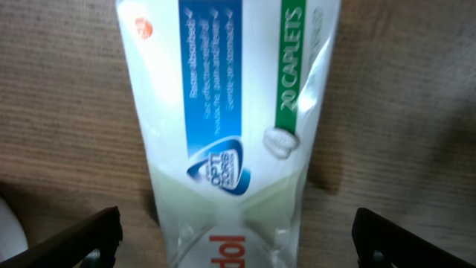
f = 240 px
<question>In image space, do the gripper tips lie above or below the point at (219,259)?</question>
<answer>above</answer>
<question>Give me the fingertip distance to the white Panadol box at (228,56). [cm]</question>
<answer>6.4</answer>
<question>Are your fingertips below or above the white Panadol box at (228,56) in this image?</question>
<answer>below</answer>
